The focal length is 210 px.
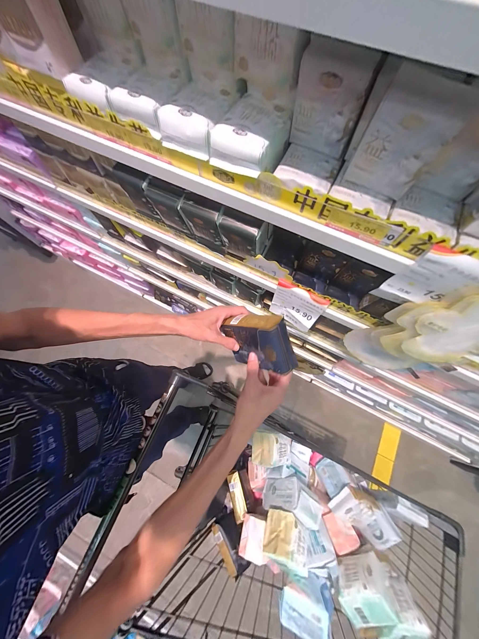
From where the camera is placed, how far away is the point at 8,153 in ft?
2.268

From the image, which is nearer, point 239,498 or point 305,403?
point 239,498

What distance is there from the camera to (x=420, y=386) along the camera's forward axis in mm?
731

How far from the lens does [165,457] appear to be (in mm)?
1204

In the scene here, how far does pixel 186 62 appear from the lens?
344 mm

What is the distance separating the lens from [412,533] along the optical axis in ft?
2.090

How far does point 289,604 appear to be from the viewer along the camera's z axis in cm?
50.2

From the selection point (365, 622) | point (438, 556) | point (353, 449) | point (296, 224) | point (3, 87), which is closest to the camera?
point (296, 224)

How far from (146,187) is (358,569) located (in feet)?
3.499

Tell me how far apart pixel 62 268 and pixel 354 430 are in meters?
2.417

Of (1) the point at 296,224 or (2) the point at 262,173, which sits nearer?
(2) the point at 262,173

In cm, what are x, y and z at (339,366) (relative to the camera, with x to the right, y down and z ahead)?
(45.2, 21.2, 96.5)

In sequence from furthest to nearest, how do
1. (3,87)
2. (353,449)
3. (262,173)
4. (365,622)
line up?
(353,449), (365,622), (3,87), (262,173)

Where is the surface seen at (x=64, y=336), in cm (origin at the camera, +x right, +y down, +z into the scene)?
(-28.8, 2.7, 35.1)

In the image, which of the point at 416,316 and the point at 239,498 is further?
the point at 239,498

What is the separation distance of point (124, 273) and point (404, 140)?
1301mm

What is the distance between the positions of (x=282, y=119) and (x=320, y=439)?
138.5cm

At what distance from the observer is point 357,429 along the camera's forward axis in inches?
47.96

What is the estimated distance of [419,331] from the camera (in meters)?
0.396

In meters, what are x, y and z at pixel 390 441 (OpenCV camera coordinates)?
(0.862, 0.695, 1.214)

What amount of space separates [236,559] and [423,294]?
31.89 inches

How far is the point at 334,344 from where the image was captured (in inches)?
30.19

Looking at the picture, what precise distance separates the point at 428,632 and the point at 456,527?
246 mm
